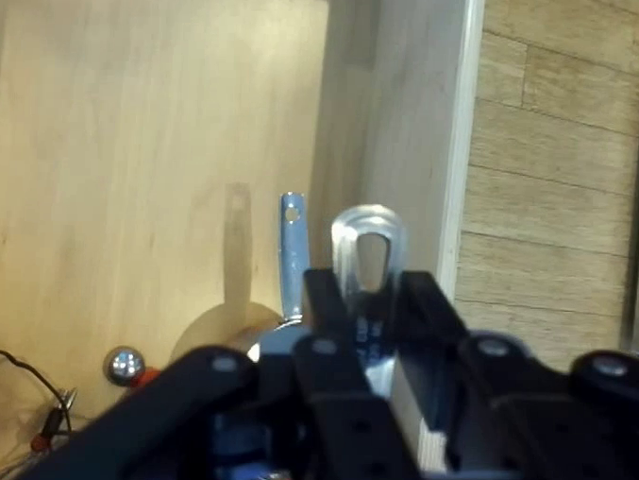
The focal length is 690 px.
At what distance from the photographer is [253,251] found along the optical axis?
0.409 m

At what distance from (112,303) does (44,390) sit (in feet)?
0.191

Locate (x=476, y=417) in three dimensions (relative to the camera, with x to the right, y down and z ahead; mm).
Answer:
(26, 30, 120)

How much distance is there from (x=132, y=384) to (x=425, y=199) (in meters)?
0.189

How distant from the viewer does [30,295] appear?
35.1 cm

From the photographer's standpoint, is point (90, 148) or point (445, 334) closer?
point (445, 334)

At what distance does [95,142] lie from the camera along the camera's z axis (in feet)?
1.199

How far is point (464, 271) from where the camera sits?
1.378 metres

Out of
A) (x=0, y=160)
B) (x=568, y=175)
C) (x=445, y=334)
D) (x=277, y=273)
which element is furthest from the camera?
(x=568, y=175)

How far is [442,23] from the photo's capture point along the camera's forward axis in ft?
1.263

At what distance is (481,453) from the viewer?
0.386 ft

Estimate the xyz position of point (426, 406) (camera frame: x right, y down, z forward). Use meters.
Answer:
(0.022, 0.035, 0.148)

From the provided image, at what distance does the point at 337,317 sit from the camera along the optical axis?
0.144m

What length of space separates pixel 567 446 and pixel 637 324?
64.42 inches

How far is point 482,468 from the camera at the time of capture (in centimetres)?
11.4

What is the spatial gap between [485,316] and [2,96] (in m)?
1.187

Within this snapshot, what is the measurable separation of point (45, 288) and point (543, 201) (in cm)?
126.4

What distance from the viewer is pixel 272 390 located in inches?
4.81

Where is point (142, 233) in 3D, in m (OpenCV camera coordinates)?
(-0.099, -0.003, 0.379)

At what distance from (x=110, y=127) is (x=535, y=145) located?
47.97 inches

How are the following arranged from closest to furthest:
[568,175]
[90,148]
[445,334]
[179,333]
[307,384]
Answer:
1. [307,384]
2. [445,334]
3. [90,148]
4. [179,333]
5. [568,175]

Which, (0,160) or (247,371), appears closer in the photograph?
(247,371)
